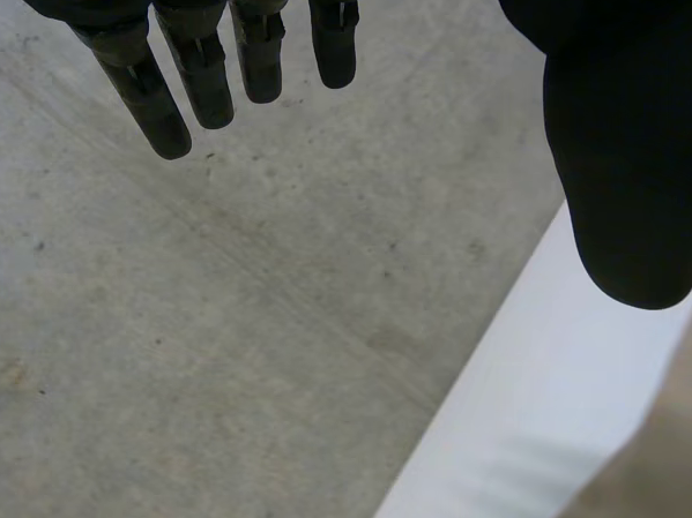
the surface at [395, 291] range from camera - 59.0 cm.
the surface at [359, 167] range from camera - 62.2 cm.
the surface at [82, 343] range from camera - 49.6 cm.
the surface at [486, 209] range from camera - 65.1 cm.
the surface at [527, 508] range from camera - 31.4 cm.
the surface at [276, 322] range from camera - 54.8 cm.
